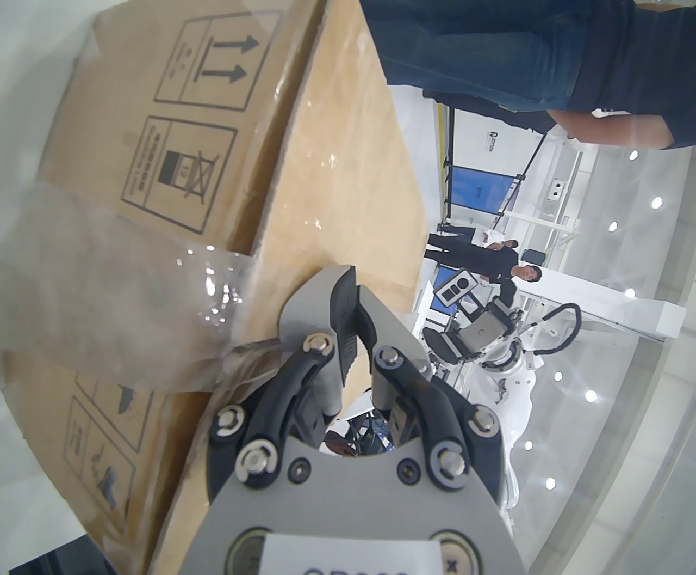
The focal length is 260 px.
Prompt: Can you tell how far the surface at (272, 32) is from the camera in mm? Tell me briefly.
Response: 73 millimeters, roughly.

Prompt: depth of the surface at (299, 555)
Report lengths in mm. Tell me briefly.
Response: Depth: 44 millimeters.

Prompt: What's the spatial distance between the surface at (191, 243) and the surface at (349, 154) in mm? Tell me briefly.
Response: Roughly 70 millimeters.

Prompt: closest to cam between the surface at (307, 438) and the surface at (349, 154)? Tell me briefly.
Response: The surface at (307, 438) is nearer.

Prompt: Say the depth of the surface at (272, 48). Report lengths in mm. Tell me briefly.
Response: It's about 72 millimeters away.

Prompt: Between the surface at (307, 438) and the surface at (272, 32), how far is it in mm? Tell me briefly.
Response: About 123 millimeters apart.

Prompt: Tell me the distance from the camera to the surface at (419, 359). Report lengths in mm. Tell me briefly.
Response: The camera is 90 millimeters from the surface at (419, 359).

